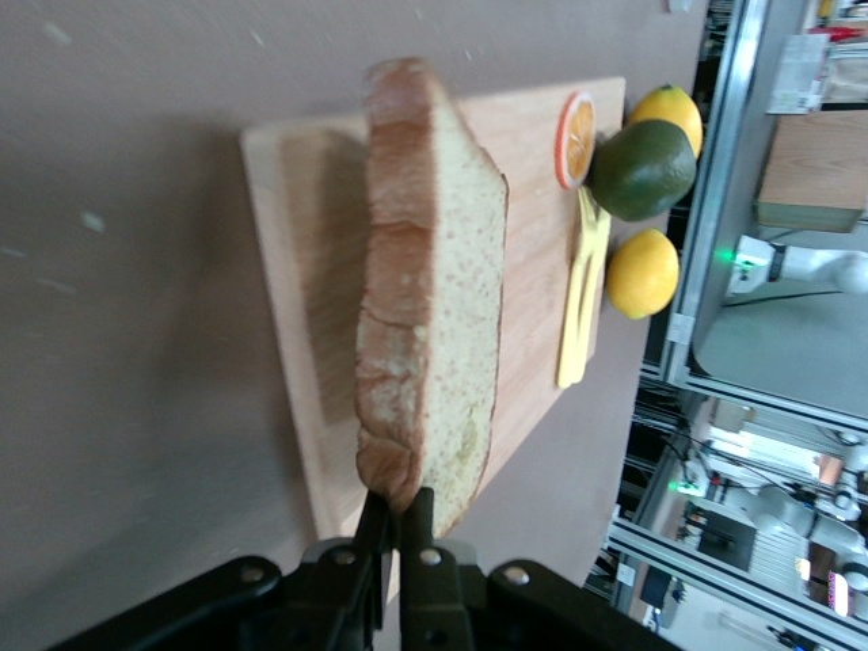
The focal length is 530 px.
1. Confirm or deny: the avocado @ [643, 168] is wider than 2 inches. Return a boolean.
true
